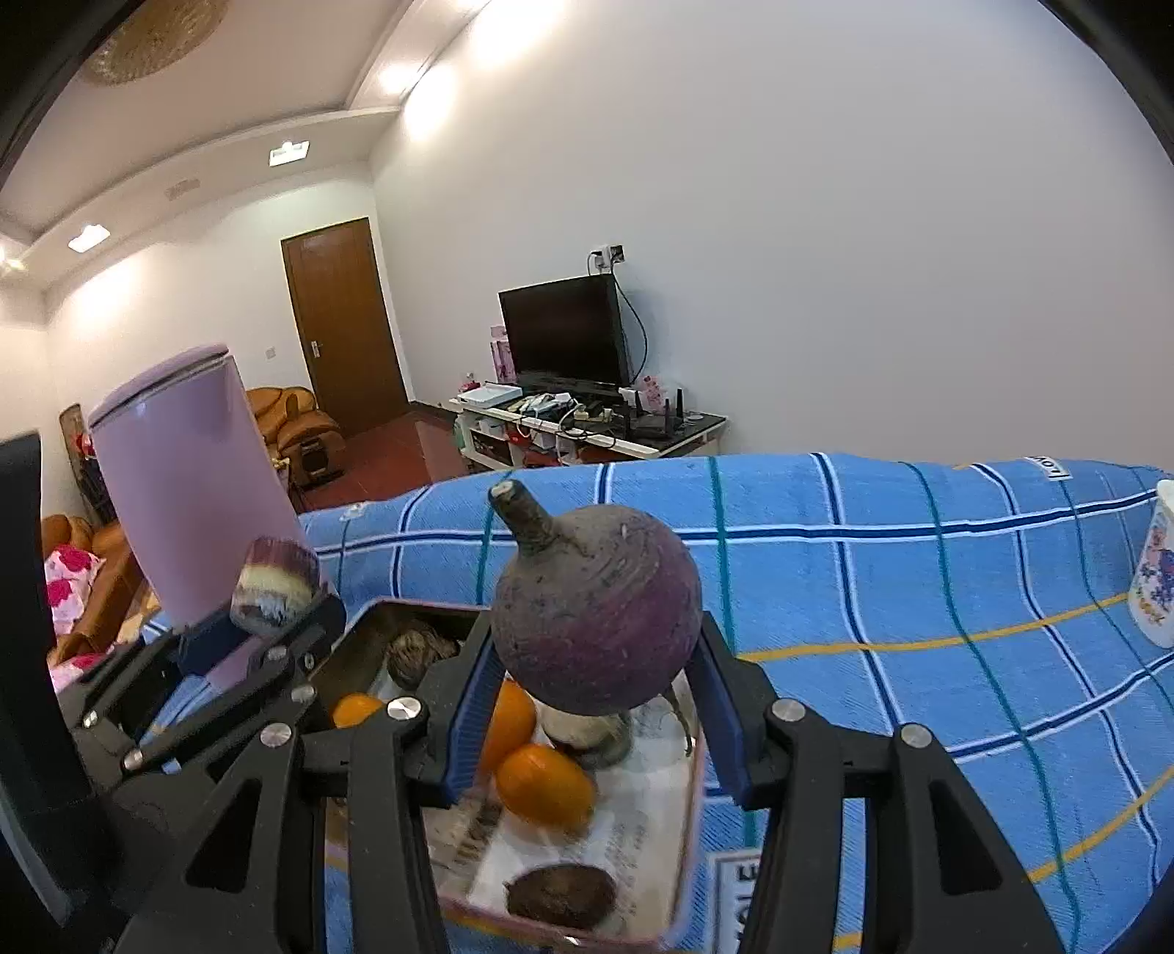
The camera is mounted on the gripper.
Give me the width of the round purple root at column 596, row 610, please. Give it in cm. Just about 4.5 cm.
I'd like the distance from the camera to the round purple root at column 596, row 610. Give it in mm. About 86 mm.
